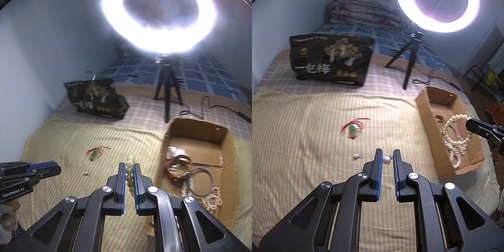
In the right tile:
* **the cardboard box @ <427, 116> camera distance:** 0.295 meters
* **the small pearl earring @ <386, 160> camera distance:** 0.151 meters
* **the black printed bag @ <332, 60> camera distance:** 0.263 meters
